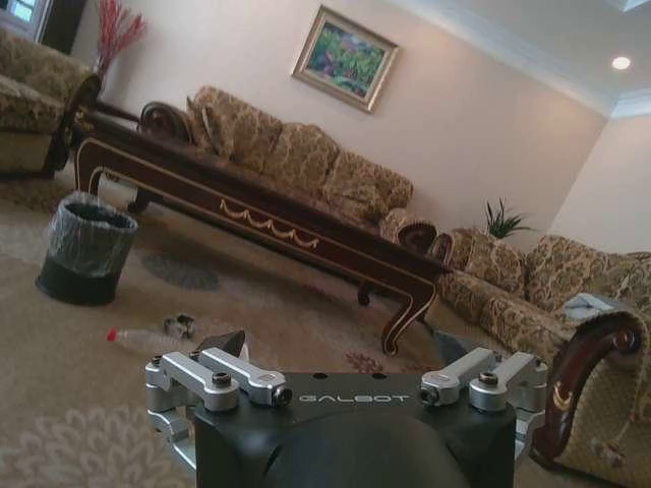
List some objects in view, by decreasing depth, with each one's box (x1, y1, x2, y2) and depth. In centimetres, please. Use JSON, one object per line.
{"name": "green potted plant", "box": [485, 198, 533, 239], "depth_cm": 370.5}
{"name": "gold framed painting", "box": [293, 6, 399, 113], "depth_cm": 352.2}
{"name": "brown floral sofa", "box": [140, 86, 436, 254], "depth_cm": 338.1}
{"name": "red decorative branches", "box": [96, 0, 146, 79], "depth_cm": 324.1}
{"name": "brown floral sofa", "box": [0, 27, 100, 175], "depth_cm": 202.9}
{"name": "folded cloth", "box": [564, 293, 618, 320], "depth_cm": 191.8}
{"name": "dark wooden coffee table", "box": [74, 114, 449, 354], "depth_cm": 165.6}
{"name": "brown floral sofa", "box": [433, 229, 651, 487], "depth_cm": 140.6}
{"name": "black trash can", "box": [36, 192, 138, 305], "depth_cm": 113.7}
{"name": "clear plastic bottle", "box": [107, 328, 197, 356], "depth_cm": 112.5}

